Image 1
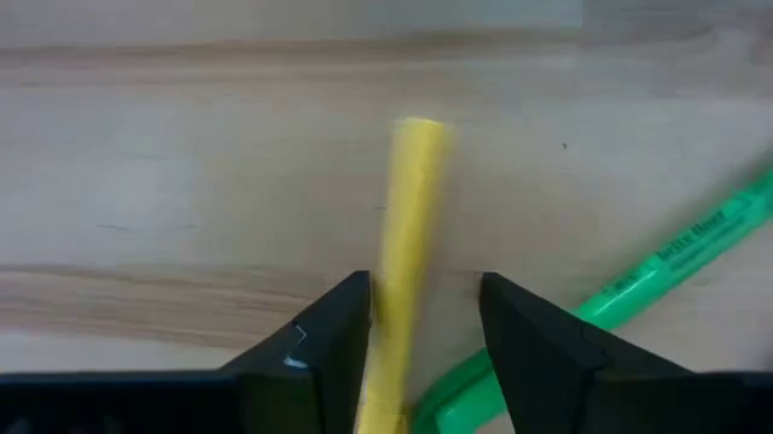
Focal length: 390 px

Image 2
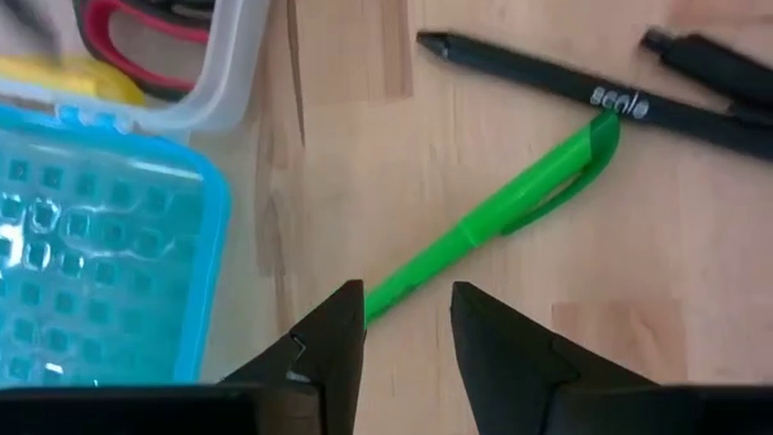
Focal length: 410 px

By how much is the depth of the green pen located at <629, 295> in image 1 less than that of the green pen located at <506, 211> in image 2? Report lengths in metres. 0.044 m
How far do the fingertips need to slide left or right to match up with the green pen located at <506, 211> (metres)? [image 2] Right 0.038 m
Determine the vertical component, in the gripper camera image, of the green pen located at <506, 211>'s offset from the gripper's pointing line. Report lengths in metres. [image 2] Up 0.010 m
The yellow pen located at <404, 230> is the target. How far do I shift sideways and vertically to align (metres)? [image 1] Left 0.006 m, then up 0.019 m
